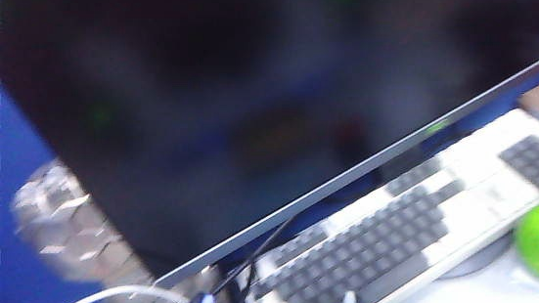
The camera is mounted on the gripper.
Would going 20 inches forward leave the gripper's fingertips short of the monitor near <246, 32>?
No
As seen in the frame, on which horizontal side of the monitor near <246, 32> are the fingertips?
Right
